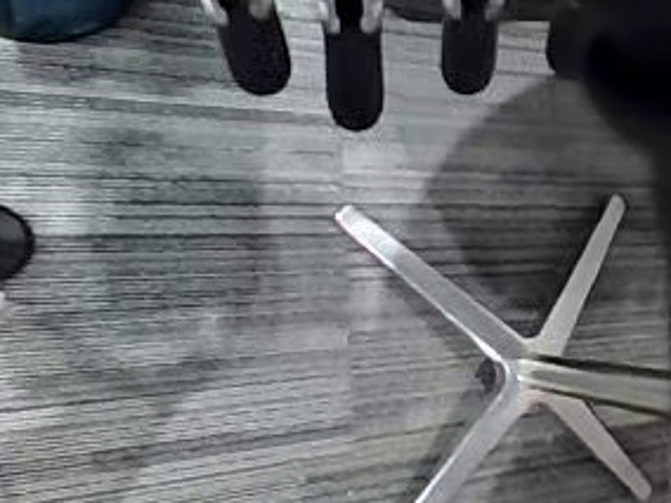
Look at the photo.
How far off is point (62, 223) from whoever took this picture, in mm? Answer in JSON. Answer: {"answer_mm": 578}
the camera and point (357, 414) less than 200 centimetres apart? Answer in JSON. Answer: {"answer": true}
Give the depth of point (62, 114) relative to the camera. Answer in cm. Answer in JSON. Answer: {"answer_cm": 58.0}
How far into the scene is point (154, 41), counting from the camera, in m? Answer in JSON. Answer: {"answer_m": 0.607}
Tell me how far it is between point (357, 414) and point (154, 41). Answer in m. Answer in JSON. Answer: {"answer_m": 0.365}
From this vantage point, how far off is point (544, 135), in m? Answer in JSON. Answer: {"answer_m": 0.744}
